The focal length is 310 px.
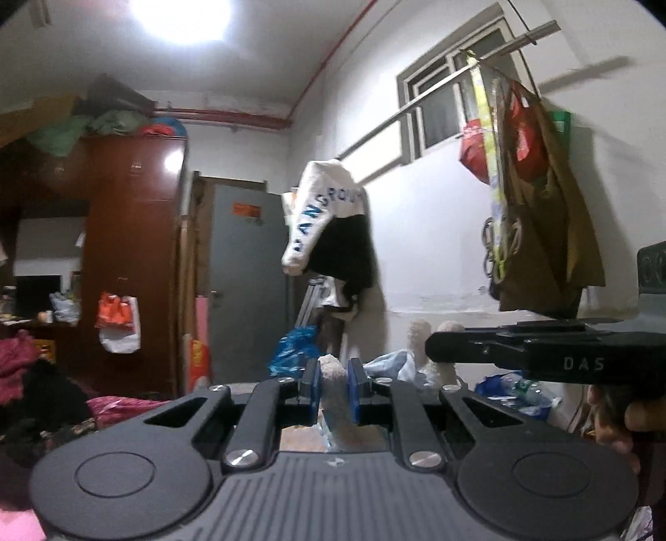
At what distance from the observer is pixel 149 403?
3.441ft

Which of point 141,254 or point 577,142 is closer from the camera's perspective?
point 577,142

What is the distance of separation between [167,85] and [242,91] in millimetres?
841

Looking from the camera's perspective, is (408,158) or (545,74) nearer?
(545,74)

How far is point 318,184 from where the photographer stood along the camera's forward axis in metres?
1.439

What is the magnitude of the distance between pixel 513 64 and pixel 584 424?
4.027 ft

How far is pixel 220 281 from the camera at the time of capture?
103.54 inches

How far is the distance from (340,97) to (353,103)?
27.2 centimetres

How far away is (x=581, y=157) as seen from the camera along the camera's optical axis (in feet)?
1.981

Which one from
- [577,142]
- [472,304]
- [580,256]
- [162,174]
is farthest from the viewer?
[162,174]

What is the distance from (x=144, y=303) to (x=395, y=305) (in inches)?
73.48

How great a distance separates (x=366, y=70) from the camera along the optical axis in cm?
166.5

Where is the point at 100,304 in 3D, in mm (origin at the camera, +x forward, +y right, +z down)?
(1904, -1803, 56)

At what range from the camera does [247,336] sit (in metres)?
2.733

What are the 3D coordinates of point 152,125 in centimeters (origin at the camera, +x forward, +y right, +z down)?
(204.4, -156.7, -147.9)

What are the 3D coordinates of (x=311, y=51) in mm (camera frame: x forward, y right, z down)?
(2059, -191, -2116)

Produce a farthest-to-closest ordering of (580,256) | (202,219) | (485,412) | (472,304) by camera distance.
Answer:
(202,219), (472,304), (580,256), (485,412)

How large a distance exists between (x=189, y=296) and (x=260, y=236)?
2.792ft

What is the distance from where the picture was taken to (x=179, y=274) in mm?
2477

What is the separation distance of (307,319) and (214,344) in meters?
1.063

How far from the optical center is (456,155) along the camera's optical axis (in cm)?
106.9

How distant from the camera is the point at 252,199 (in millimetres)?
2760
